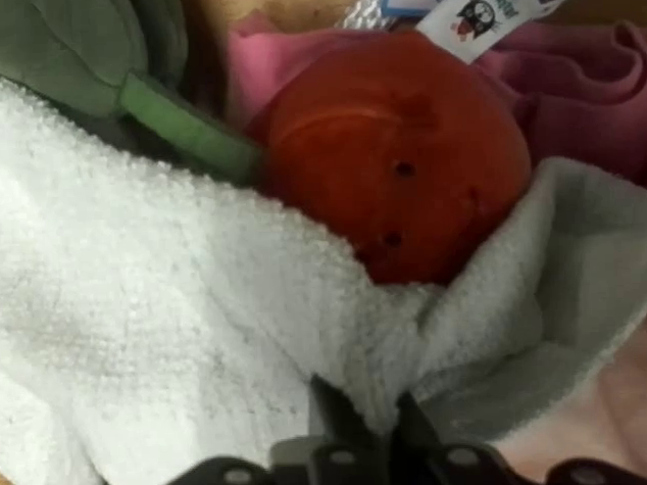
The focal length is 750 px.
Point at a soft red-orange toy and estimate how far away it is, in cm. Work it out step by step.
Position in the image: (387, 129)
Edge pixels: (300, 74), (492, 231)
Span in the image = sqrt((492 - 300)^2 + (231 - 74)^2) = 248 px
True span ≈ 5.7 cm
Depth = focal length * true span / span in the image = 750 * 5.7 / 248 = 17.2 cm
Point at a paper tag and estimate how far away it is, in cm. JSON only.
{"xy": [491, 4], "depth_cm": 19.0}
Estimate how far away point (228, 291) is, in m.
0.18
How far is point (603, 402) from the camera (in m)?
0.17
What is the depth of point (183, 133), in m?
0.18
